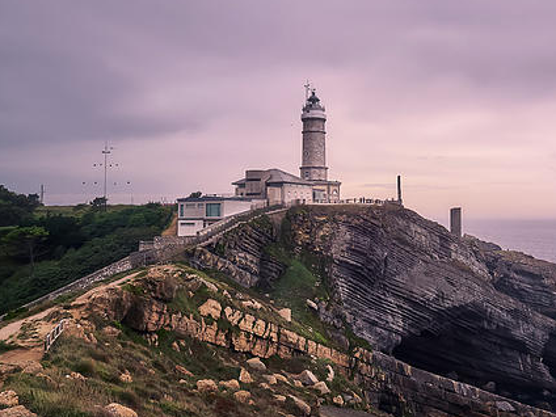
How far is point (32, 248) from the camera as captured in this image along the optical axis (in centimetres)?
4245

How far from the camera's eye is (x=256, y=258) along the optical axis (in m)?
35.6

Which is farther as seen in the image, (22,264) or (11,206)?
(11,206)

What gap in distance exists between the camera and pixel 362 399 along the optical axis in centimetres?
2488

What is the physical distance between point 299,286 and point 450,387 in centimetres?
1363

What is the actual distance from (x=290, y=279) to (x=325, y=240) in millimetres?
5811

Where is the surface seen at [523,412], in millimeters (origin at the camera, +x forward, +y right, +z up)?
(27941, 18119, -15214)

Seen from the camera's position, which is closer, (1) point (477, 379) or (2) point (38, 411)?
(2) point (38, 411)

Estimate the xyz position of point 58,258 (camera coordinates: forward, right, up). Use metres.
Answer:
(44.22, -17.81, -4.71)

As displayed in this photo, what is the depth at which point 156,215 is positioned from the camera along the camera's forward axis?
52.0 meters

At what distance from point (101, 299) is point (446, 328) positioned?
2995cm

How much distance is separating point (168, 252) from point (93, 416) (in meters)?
20.0

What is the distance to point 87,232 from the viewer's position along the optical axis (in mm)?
48971

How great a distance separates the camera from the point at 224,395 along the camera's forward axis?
16926 mm

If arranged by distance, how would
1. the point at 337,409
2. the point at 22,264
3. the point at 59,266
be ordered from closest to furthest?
1. the point at 337,409
2. the point at 59,266
3. the point at 22,264

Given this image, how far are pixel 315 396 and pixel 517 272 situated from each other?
184 ft

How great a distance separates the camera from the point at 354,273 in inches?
1471

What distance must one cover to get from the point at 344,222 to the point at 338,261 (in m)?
4.29

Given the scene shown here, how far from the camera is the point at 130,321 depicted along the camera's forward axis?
2049cm

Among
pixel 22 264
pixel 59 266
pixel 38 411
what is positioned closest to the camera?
pixel 38 411

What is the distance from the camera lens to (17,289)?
32851mm

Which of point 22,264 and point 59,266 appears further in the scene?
point 22,264

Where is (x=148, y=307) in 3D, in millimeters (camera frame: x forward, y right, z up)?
(20655, -4998, -4394)
